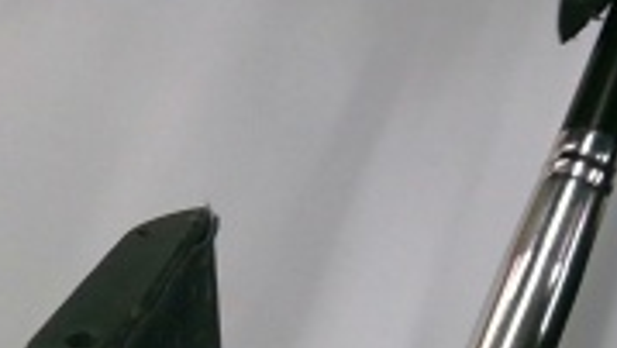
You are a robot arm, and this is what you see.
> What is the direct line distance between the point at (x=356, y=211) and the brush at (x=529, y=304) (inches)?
4.6
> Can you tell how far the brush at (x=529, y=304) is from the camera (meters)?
0.116
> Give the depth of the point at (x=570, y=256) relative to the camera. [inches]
4.7
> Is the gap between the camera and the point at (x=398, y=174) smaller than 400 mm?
yes
